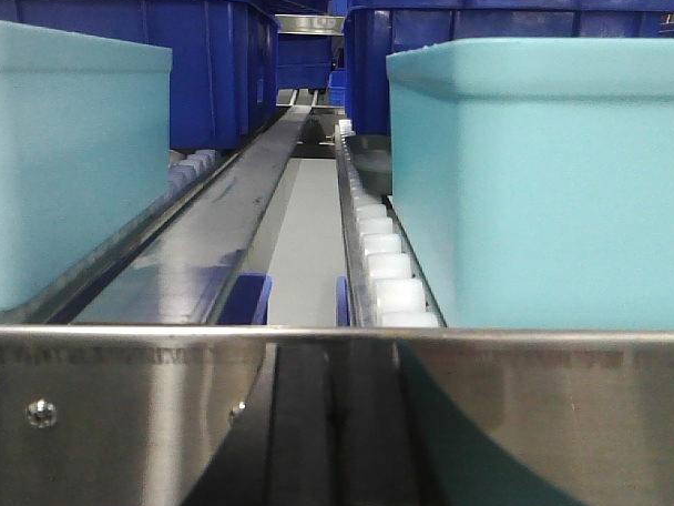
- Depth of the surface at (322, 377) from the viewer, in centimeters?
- 10.0 centimeters
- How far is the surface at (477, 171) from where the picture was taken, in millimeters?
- 202 millimeters
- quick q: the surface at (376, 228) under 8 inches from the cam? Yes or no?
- no
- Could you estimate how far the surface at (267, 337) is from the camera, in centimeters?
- 19.2 centimeters
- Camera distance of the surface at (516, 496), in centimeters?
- 6.9 centimeters
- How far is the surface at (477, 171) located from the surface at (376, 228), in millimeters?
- 179 millimeters
